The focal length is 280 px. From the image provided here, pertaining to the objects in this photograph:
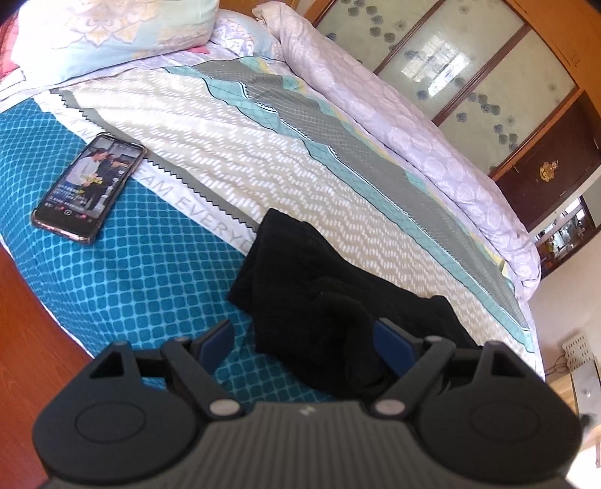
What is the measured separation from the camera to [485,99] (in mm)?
1605

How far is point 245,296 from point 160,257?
8.7cm

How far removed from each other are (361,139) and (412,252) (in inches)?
16.08

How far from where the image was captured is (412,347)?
0.327ft

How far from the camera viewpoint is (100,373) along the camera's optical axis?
0.226 ft

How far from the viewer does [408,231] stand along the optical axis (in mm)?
586

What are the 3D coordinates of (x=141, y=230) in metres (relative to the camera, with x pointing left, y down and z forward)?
(0.157, -0.029, 0.233)

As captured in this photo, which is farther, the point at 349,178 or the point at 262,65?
the point at 262,65

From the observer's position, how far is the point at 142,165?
0.28m

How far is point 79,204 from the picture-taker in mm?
195

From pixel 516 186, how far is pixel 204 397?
2.96m

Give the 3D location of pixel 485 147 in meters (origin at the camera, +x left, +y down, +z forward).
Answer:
(-1.470, -0.926, 1.837)

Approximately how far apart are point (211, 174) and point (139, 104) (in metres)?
0.18

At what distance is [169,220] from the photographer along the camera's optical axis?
0.854 ft

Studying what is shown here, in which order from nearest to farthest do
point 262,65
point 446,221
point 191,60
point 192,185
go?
point 192,185 < point 191,60 < point 262,65 < point 446,221

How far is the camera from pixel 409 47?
5.214 ft

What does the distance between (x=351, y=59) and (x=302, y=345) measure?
59.38 inches

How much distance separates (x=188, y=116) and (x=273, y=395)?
0.41 m

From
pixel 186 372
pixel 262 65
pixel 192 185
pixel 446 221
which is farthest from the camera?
pixel 446 221

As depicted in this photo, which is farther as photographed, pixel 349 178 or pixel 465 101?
pixel 465 101

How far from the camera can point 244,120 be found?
0.47m

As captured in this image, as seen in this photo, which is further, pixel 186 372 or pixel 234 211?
pixel 234 211

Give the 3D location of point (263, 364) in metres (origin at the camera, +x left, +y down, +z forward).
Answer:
(0.037, 0.089, 0.228)
